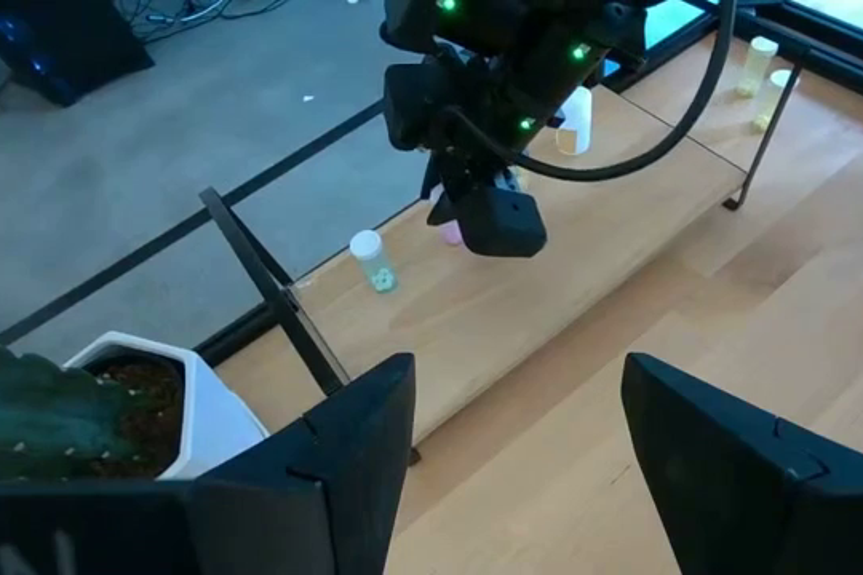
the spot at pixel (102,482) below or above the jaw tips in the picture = below
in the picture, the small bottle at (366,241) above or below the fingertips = above
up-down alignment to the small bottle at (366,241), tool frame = 52 millimetres down
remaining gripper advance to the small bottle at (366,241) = 319 millimetres
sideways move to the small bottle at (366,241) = 96 millimetres to the left
